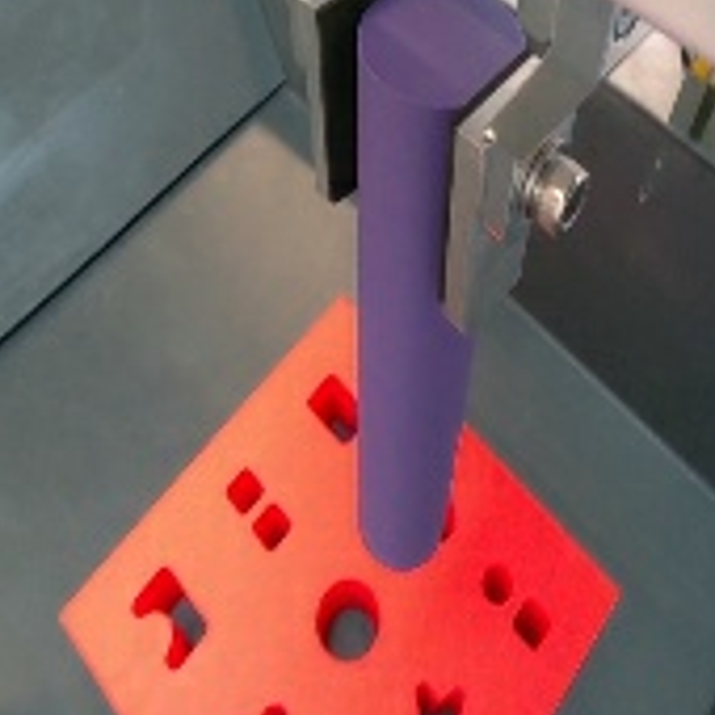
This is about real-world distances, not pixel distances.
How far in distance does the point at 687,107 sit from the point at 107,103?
1.540 feet

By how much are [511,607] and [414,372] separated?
0.802 feet

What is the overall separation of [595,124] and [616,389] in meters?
0.151

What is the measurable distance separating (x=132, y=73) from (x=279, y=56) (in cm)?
13.1

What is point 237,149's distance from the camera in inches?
22.77

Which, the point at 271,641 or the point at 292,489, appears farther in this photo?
the point at 292,489

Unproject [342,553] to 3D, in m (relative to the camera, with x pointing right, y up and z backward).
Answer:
(-0.008, -0.087, -0.392)

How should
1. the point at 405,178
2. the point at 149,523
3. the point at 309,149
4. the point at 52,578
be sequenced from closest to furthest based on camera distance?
the point at 405,178 < the point at 149,523 < the point at 52,578 < the point at 309,149

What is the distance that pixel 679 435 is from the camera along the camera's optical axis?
1.491ft

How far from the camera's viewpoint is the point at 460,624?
0.374 meters

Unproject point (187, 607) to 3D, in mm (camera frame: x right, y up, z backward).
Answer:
(-108, -120, -423)

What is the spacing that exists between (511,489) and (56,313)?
35.9 cm

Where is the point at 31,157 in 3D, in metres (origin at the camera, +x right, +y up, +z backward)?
(-0.249, 0.115, -0.508)

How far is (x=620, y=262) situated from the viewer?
1.431 feet

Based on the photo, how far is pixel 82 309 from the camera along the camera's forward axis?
0.520 meters

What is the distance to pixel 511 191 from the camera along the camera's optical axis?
11.4cm

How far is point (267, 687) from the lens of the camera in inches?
14.30

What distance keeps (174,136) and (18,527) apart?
262mm

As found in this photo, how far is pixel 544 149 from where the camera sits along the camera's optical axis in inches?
4.41

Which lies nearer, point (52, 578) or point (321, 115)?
point (321, 115)

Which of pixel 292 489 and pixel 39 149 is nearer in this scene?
pixel 292 489

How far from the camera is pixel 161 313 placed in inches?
20.33

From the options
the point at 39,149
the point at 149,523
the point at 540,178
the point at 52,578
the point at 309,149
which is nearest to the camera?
the point at 540,178
